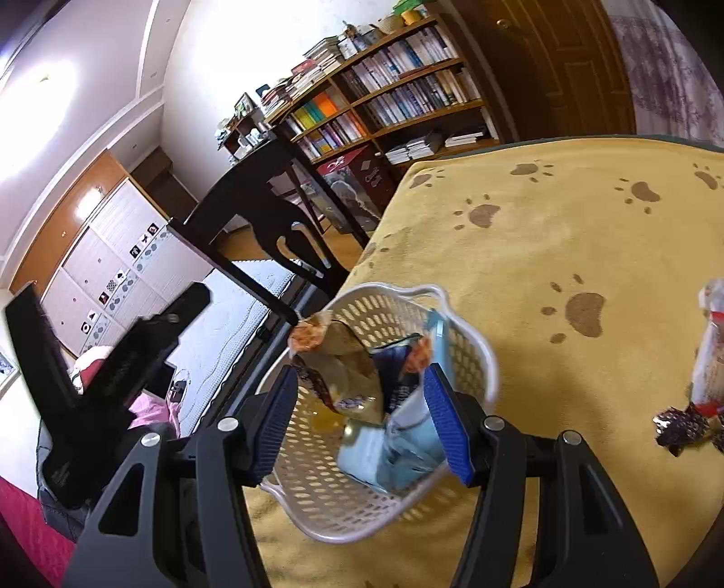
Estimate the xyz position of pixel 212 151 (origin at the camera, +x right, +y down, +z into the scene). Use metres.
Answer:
(-2.041, -2.032, 3.088)

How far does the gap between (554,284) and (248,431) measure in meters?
0.251

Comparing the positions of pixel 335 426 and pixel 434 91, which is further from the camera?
pixel 434 91

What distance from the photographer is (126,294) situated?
275.1 cm

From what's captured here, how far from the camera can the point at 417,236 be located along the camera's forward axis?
0.338 meters

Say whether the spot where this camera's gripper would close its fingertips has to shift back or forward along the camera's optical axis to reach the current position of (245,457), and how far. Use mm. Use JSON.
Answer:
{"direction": "back", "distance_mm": 62}

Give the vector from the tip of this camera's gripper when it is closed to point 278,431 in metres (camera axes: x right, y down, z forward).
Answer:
(-0.030, 0.011, -0.040)

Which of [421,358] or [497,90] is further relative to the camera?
[497,90]

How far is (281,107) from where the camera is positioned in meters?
1.692

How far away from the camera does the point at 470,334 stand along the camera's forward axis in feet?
0.485

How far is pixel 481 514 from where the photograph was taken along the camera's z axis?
0.138 ft

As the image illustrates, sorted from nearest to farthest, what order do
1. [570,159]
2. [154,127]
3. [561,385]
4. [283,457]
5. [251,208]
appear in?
[561,385], [283,457], [570,159], [251,208], [154,127]

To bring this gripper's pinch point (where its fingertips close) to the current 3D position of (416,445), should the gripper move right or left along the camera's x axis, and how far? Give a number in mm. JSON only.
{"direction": "right", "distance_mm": 29}

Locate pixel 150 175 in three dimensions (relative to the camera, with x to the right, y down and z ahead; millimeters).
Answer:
(-3971, -2324, 3770)

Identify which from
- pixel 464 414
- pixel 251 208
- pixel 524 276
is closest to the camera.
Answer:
pixel 464 414

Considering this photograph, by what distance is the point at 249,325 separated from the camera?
4.125 feet

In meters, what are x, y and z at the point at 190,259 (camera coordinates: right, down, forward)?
(-2.353, -0.532, 3.341)

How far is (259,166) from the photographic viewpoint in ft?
2.129

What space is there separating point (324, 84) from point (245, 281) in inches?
63.45

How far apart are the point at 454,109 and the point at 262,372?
1655mm

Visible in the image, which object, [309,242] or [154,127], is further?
[154,127]

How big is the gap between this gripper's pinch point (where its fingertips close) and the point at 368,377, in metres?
0.069

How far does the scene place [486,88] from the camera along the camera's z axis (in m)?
1.042

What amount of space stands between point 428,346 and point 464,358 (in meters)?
0.023

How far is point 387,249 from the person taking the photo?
34.6cm

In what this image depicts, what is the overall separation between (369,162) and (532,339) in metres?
1.760

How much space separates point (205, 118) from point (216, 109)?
1.215 ft
